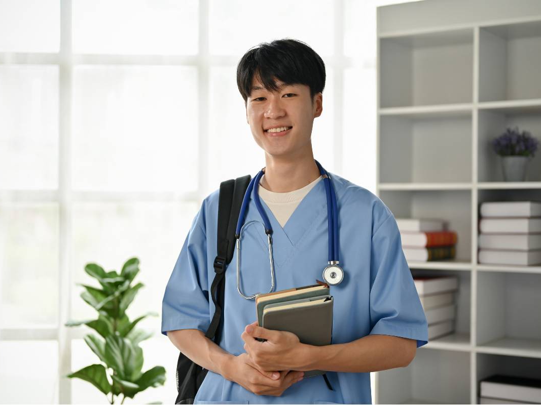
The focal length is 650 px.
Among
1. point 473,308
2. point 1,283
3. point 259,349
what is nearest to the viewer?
point 259,349

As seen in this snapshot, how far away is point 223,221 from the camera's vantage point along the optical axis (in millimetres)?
1586

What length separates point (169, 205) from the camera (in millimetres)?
3519

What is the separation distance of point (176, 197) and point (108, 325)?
31.2 inches

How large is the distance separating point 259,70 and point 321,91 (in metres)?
0.16

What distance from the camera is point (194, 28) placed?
349 cm

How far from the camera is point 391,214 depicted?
59.5 inches

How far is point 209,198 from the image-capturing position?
5.41ft

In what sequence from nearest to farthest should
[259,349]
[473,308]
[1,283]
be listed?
[259,349] < [473,308] < [1,283]

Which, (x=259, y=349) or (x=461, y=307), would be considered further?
(x=461, y=307)

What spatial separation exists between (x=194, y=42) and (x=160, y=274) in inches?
50.0

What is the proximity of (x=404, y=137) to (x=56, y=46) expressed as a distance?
6.30ft

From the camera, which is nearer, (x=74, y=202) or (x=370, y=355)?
(x=370, y=355)

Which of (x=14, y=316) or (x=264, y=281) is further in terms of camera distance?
(x=14, y=316)

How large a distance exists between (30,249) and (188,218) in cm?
87

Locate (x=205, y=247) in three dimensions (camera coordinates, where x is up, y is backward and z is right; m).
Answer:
(-0.11, -1.62, -0.16)

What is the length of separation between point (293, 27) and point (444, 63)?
82 cm

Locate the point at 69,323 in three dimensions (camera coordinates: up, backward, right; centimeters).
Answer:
(-56, -302, -93)

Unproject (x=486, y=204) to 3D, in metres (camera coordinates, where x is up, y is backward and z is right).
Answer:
(-0.01, -2.69, 0.90)

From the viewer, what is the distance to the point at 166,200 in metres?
3.51

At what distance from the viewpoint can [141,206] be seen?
353 centimetres

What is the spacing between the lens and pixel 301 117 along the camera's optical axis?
4.83ft

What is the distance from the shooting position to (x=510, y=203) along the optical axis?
104 inches
